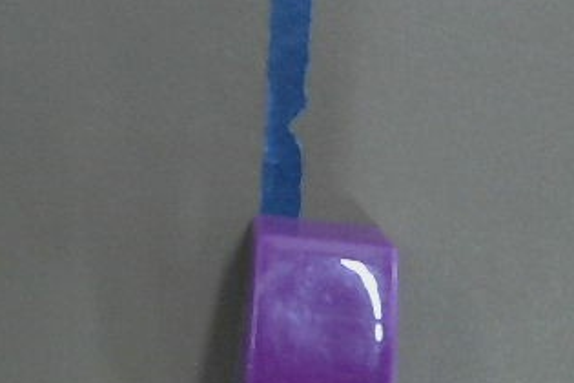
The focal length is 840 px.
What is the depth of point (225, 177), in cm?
20.0
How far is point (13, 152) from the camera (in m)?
0.20
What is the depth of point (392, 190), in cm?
20.0
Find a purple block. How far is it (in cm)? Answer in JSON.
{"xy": [323, 325], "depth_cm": 17.1}
